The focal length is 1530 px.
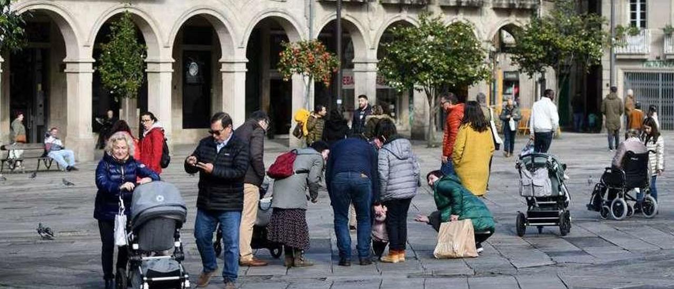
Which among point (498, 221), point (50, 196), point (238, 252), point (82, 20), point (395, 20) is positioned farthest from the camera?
point (395, 20)

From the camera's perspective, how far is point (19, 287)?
16.5 metres

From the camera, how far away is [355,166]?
17.3 metres

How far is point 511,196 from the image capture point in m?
27.3

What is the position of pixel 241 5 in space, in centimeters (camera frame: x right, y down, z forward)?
(-276, -400, 4419)

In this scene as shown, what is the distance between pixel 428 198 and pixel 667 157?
43.9 ft

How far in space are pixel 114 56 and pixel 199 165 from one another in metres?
25.5

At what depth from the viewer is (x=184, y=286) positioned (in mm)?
14078

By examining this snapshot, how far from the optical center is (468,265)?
1775cm

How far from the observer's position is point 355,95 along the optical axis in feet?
164

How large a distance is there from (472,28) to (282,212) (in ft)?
103

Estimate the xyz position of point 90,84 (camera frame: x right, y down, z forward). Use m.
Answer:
(-6.44, -1.56, 40.06)

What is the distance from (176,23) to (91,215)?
1810cm

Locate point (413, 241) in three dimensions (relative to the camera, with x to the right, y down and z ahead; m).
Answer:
(1.01, 1.29, 20.38)

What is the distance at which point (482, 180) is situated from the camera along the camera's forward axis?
776 inches

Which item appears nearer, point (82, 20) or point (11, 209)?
point (11, 209)

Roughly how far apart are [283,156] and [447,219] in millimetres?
2205

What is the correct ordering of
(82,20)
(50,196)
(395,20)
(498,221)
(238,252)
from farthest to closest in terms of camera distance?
(395,20), (82,20), (50,196), (498,221), (238,252)

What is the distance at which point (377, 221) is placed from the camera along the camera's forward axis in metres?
18.1

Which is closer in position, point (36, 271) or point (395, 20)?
point (36, 271)

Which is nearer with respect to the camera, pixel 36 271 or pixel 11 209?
pixel 36 271

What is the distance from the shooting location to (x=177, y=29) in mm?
42281

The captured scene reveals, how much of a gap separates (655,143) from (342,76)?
24459mm
